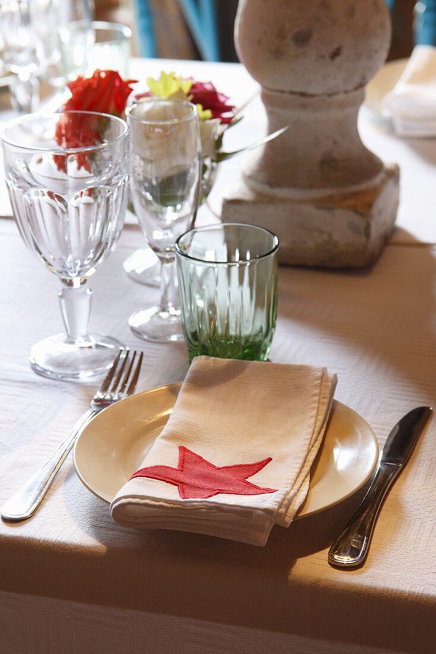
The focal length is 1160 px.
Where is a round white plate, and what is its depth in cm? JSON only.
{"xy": [149, 418], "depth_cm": 77.6}
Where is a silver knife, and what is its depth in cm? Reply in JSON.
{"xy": [378, 490], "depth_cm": 71.8}
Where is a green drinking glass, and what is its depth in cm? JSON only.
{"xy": [228, 289], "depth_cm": 81.9}
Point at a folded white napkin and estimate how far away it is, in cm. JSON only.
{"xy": [232, 450], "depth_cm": 72.5}
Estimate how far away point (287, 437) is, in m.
0.732
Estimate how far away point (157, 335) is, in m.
0.919
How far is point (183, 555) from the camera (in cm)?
68.1
